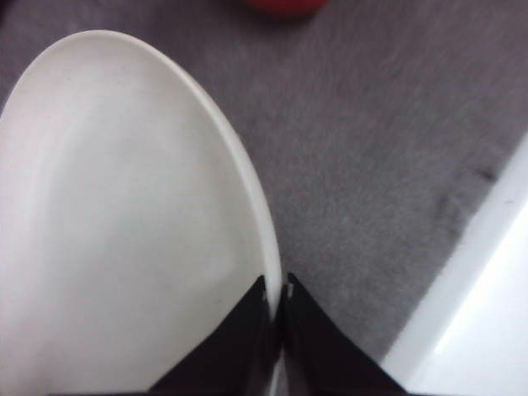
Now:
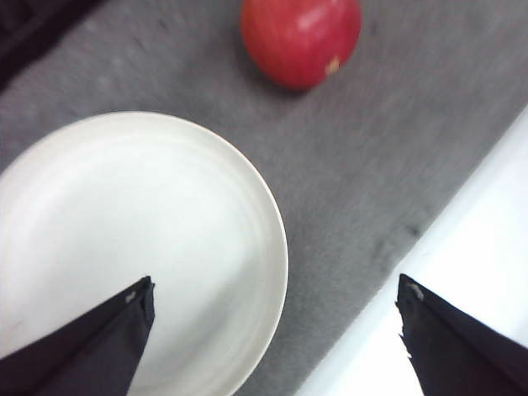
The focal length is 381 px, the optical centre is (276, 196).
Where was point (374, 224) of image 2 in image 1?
[430, 174]
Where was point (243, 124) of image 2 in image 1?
[238, 76]
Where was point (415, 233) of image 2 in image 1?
[490, 177]
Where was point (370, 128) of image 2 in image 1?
[406, 46]
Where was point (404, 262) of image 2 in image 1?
[480, 218]
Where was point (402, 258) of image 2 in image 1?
[475, 213]
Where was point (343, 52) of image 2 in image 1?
out of view
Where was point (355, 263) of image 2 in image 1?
[411, 230]
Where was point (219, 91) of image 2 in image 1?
[200, 38]
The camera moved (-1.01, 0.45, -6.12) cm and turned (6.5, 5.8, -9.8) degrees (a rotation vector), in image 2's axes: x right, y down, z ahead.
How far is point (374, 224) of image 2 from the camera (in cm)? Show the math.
Same point in image 1: (430, 174)
Lens distortion: small
With the camera's turn undone = (430, 174) rotated by (-6.5, -5.8, 9.8) degrees = (385, 240)
Disparity in y = 240 − 224 = 16 px
Pixels from centre = 240 − 196 = 44 px
Depth = (focal length × move down − pixels from centre × move ahead) ÷ disparity = (381 × 0.45 − 44 × (-6.12)) ÷ 16 = (171.45 − (-269.28)) ÷ 16 = 440.73 ÷ 16 = 27.5 cm
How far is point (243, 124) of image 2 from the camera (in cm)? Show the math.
Same point in image 1: (238, 76)
Lens distortion: small
With the camera's turn undone = (238, 76) rotated by (-6.5, -5.8, 9.8) degrees = (218, 113)
Disparity in x = 218 − 243 = -25 px
Pixels from centre = 218 − 276 = -58 px
Depth = (focal length × move right − pixels from centre × move ahead) ÷ disparity = (381 × (-1.01) − (-58) × (-6.12)) ÷ (-25) = (-384.81 − 354.96) ÷ (-25) = -739.77 ÷ (-25) = 29.6 cm
